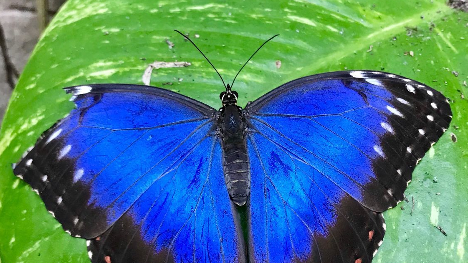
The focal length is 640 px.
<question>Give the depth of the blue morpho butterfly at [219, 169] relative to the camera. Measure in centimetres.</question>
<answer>Roughly 18.5 centimetres.</answer>
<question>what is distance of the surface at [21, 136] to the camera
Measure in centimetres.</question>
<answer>Roughly 17.3 centimetres.</answer>
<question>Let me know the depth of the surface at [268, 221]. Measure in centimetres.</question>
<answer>Roughly 17.7 centimetres.</answer>
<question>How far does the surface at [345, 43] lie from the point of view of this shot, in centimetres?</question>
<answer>Roughly 18.9 centimetres.</answer>
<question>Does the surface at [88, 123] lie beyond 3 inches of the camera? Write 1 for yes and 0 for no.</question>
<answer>1</answer>
